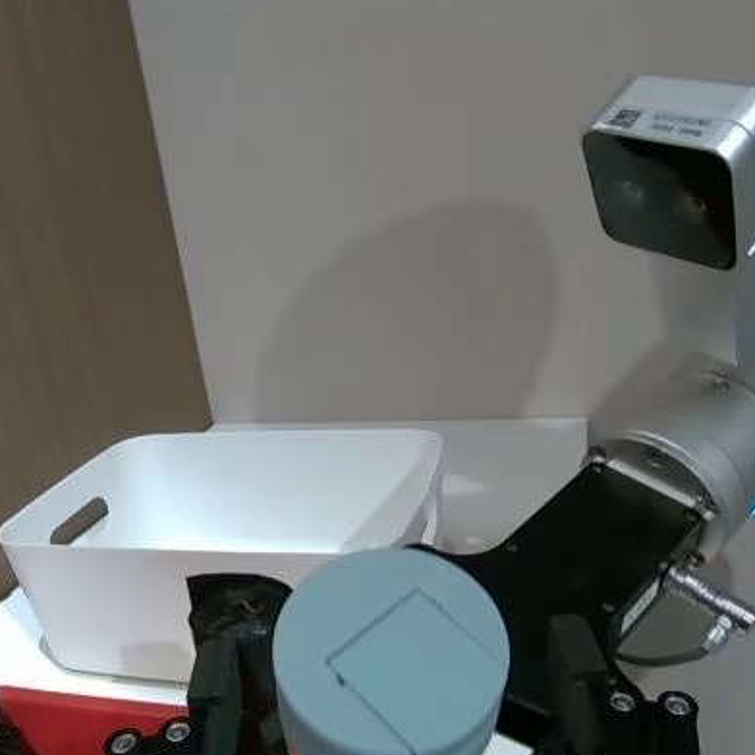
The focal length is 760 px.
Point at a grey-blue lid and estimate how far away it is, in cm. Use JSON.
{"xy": [391, 643], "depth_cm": 16.1}
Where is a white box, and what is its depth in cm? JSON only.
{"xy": [163, 510], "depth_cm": 69.3}
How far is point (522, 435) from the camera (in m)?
0.890
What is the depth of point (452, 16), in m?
0.796
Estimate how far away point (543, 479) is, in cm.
77.1
